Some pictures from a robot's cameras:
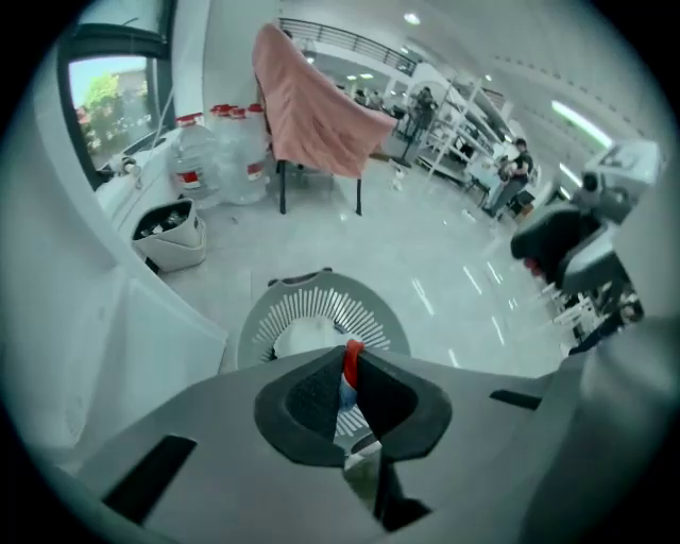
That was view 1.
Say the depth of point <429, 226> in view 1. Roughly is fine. Its depth is about 1.3m.
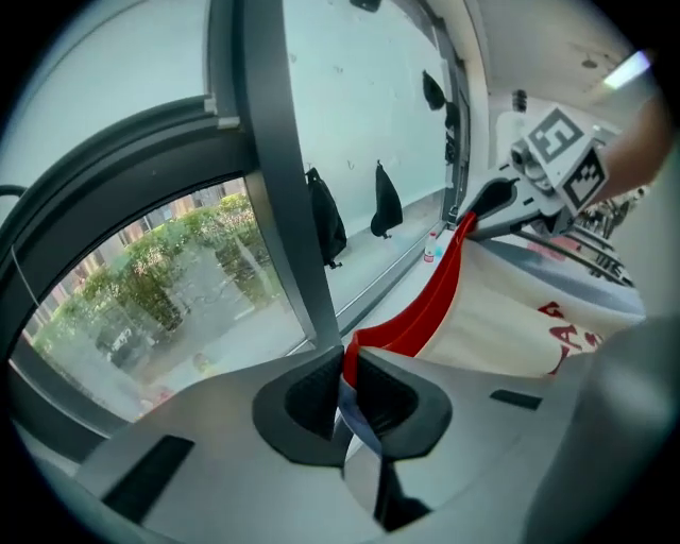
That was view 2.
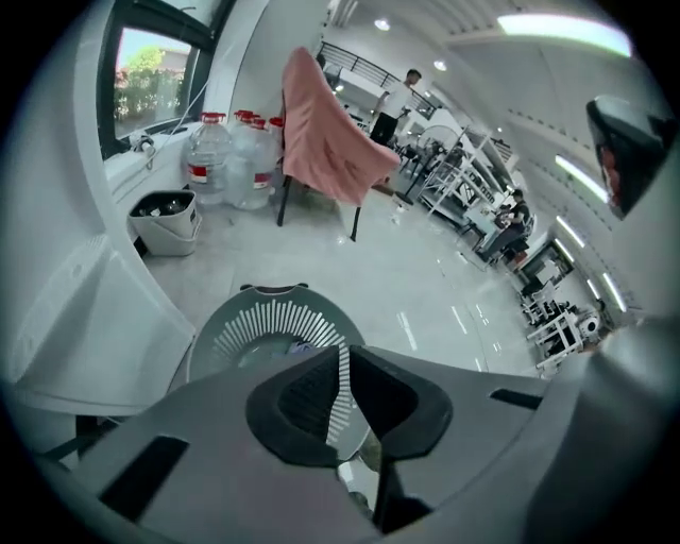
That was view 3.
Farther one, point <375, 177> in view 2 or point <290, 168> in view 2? Point <375, 177> in view 2 is more distant.
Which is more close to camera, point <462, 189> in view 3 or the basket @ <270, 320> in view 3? The basket @ <270, 320> in view 3.
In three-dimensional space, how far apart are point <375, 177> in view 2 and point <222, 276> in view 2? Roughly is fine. It comes to 0.6m.
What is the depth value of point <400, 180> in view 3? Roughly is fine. Close to 3.1m.
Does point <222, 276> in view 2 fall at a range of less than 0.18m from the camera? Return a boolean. False
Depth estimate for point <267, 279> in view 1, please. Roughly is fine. Close to 0.6m.
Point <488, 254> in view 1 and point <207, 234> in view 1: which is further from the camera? It would be point <488, 254> in view 1.
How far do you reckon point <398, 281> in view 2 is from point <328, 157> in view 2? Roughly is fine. Close to 0.7m.
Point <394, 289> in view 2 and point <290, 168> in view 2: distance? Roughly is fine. About 0.7m apart.
